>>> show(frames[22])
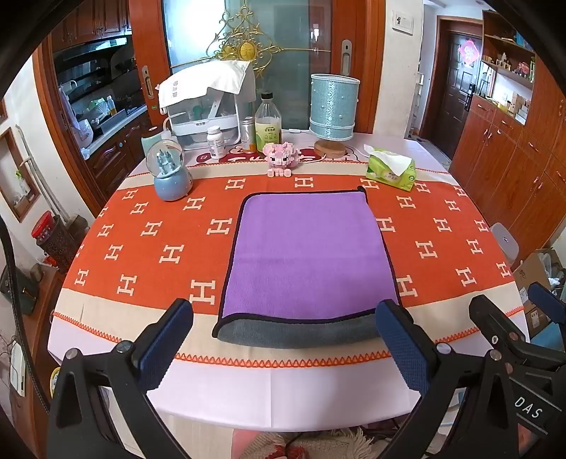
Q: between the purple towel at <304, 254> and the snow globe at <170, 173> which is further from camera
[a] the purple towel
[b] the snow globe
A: [b] the snow globe
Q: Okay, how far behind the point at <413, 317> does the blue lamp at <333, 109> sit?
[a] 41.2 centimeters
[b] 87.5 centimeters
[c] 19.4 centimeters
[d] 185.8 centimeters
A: [c] 19.4 centimeters
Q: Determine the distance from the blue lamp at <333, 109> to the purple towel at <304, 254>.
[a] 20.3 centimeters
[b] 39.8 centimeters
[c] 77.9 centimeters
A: [b] 39.8 centimeters
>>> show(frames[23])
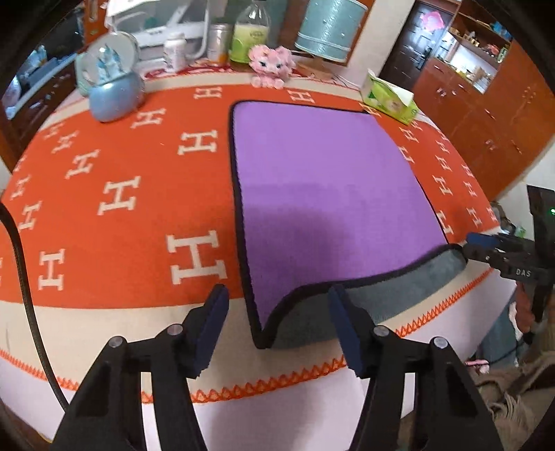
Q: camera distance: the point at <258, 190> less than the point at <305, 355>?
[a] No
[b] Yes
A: [a] No
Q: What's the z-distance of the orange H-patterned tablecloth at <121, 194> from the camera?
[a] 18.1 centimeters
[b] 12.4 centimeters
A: [a] 18.1 centimeters
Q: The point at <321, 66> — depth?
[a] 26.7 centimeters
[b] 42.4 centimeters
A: [b] 42.4 centimeters
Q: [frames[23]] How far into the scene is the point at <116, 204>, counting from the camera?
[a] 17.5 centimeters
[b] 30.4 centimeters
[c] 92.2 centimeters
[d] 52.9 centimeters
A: [a] 17.5 centimeters
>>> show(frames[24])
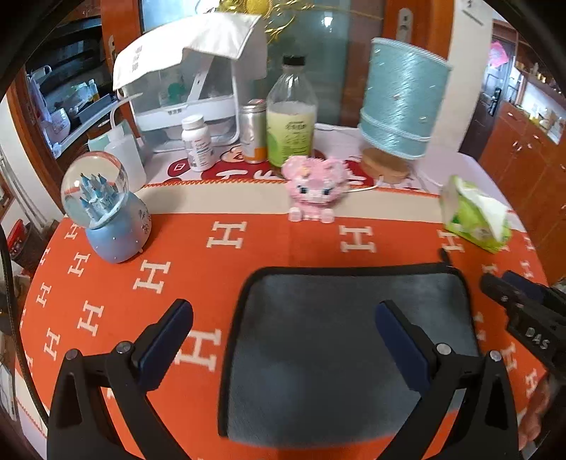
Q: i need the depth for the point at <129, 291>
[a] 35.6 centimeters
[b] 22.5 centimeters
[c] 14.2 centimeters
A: [b] 22.5 centimeters
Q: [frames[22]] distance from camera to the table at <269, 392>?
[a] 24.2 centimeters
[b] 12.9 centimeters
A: [a] 24.2 centimeters
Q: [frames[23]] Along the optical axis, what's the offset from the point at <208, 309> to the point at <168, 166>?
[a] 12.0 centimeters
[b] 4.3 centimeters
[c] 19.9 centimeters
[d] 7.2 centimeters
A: [a] 12.0 centimeters
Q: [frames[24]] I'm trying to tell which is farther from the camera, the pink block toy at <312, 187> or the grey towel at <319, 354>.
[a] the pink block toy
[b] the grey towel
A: [a] the pink block toy
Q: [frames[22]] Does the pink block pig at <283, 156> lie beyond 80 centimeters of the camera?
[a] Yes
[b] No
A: [b] No
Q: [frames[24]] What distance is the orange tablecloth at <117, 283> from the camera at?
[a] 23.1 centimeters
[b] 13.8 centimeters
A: [a] 23.1 centimeters
